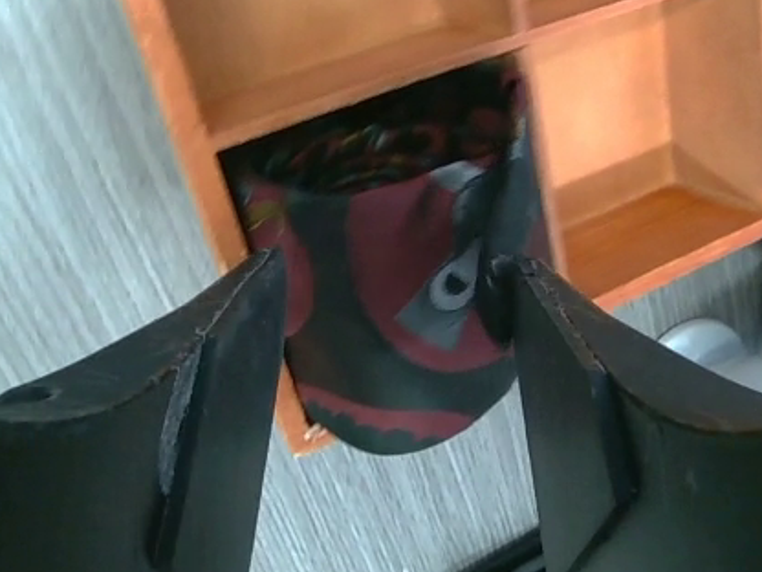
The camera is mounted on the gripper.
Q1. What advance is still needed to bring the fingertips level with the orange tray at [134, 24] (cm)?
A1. ~3.8 centimeters.

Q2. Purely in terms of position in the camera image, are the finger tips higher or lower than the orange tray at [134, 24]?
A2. Lower.

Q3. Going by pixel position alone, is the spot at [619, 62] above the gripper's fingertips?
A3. Yes.

